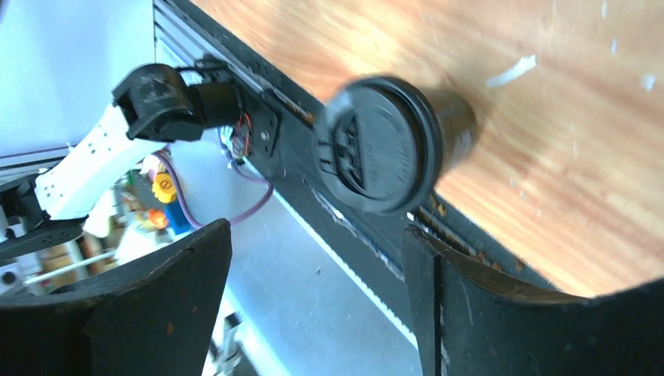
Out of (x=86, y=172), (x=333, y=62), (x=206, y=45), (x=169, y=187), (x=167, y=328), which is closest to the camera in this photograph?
(x=167, y=328)

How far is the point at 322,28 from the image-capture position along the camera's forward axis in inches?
13.50

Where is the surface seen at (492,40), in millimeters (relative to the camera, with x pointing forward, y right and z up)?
(234, 115, 102)

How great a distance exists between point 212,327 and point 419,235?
85 millimetres

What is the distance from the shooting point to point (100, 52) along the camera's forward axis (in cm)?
60.9

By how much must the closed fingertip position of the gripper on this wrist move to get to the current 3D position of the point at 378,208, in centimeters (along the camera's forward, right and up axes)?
(6.1, 3.7, 0.4)

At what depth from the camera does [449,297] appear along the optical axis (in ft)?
0.29

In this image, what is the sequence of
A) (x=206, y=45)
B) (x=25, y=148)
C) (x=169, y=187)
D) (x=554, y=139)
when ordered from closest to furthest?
(x=554, y=139), (x=206, y=45), (x=25, y=148), (x=169, y=187)

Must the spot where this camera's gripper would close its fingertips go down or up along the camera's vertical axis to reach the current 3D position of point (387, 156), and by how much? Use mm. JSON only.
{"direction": "up", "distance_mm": 35}

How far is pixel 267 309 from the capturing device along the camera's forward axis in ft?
1.99

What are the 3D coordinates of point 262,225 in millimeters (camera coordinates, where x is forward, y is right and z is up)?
(537, -105, -62)

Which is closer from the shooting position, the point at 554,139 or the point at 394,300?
the point at 554,139

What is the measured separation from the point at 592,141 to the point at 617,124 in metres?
0.01

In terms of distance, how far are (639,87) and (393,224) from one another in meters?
0.21

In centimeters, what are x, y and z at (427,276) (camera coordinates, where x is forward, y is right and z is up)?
(10.6, 3.2, -2.9)

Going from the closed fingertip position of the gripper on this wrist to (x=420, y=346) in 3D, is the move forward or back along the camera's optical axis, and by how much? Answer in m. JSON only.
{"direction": "back", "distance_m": 0.032}

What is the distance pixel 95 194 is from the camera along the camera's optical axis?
1.501 ft

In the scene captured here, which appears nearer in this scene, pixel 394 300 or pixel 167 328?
pixel 167 328

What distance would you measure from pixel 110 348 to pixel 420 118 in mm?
164

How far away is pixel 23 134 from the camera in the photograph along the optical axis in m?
0.61

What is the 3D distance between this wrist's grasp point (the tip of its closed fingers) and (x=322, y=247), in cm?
29.4

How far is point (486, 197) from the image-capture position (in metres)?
0.27

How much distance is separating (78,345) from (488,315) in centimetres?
7.7

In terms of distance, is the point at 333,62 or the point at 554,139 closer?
the point at 554,139

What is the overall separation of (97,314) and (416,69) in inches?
10.83

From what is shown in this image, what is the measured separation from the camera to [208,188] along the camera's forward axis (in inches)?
25.79

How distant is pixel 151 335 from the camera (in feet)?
0.28
